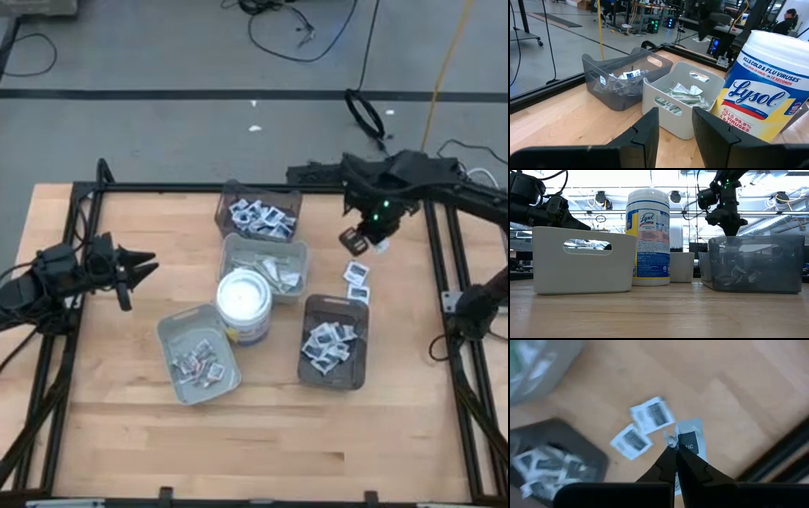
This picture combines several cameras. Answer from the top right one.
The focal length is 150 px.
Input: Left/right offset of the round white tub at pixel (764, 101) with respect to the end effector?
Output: 12.8 cm to the right
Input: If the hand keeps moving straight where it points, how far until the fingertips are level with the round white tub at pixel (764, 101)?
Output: 8.4 cm
